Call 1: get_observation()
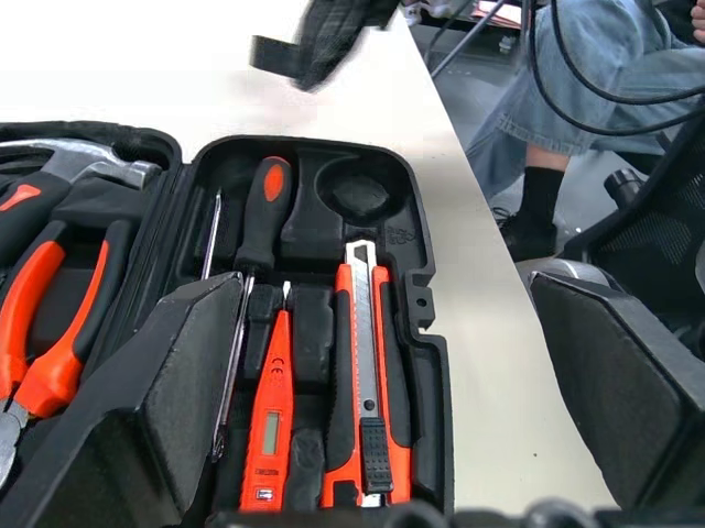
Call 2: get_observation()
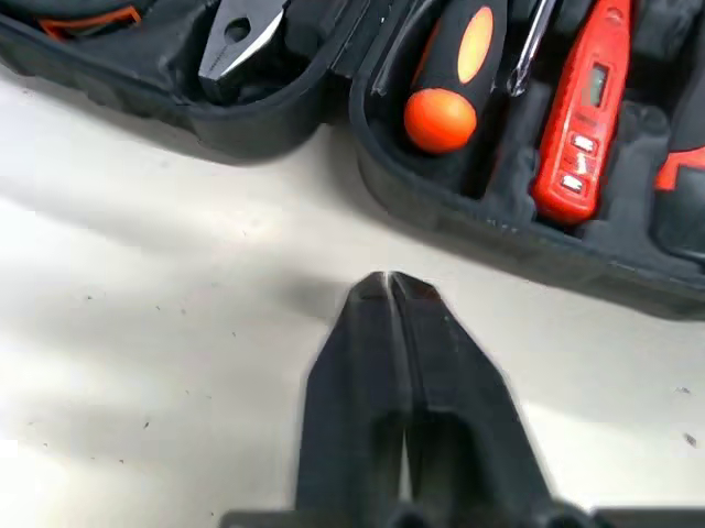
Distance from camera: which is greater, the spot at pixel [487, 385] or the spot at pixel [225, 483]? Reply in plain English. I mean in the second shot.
Between the spot at pixel [225, 483] and the spot at pixel [487, 385], the one that lies farther from the camera is the spot at pixel [225, 483].

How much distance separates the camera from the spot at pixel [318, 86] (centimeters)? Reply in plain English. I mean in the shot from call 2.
The distance between the lens and the spot at pixel [318, 86] is 11.6 centimetres.

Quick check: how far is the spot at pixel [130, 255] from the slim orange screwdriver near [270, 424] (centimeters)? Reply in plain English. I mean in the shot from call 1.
The Euclidean distance from the spot at pixel [130, 255] to the slim orange screwdriver near [270, 424] measures 10.8 centimetres.

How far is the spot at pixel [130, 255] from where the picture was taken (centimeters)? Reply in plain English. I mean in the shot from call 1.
The z-distance from the camera to the spot at pixel [130, 255] is 21.1 centimetres.

